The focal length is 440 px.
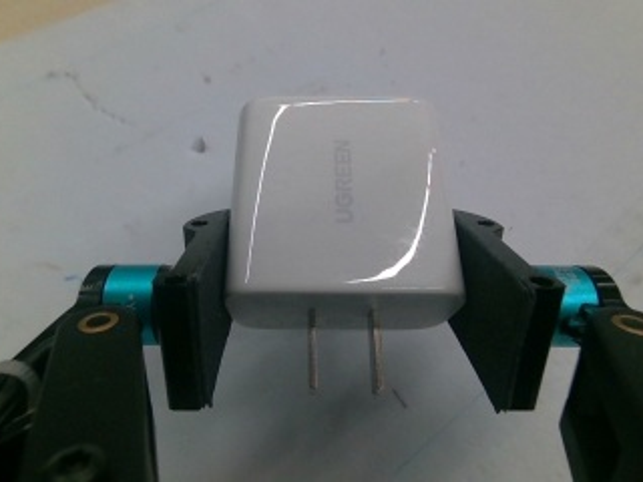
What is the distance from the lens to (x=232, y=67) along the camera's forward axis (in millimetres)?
169

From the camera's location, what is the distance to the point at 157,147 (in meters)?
0.148

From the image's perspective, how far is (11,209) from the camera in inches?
5.24

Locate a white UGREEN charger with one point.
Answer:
[340, 211]

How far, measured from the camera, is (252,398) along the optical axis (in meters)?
0.112

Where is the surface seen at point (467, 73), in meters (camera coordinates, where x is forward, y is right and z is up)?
(0.175, 0.057, 0.066)

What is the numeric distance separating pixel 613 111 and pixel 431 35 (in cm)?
7.6

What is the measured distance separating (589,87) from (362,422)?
15.6 centimetres

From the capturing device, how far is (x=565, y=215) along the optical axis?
0.476 ft

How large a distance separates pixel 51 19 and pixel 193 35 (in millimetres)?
62

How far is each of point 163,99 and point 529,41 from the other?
15.2 cm

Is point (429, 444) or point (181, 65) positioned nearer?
point (429, 444)

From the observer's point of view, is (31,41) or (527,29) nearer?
(31,41)

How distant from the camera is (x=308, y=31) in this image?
0.182 m

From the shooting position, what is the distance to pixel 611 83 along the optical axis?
0.582 feet

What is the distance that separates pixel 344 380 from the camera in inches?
4.54

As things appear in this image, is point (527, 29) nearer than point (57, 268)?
No

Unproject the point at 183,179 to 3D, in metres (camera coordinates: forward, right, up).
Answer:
(0.143, -0.046, 0.020)
